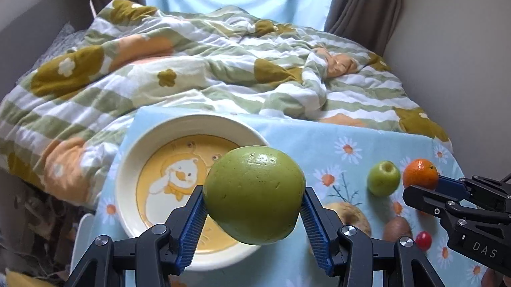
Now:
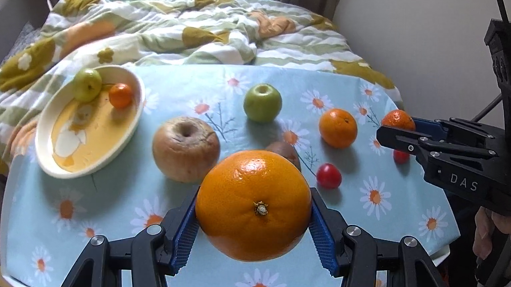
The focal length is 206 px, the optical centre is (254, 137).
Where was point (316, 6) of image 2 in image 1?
[367, 42]
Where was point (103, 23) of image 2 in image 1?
[161, 39]
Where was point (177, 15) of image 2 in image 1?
[238, 41]
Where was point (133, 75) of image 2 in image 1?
[256, 135]
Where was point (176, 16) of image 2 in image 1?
[237, 41]
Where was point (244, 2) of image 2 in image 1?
[304, 34]
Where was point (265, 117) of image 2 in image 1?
[386, 193]
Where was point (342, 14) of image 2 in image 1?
[392, 54]
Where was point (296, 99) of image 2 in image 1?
hidden
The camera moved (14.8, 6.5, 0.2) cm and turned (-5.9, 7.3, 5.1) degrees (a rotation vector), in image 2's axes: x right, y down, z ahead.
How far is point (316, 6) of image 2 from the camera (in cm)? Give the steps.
In image 1: (367, 42)
Lens distortion: too large to triangulate
Depth ~ 121.9 cm
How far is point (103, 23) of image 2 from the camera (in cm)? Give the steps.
In image 1: (161, 39)
Lens distortion: too large to triangulate
Depth ~ 57.7 cm
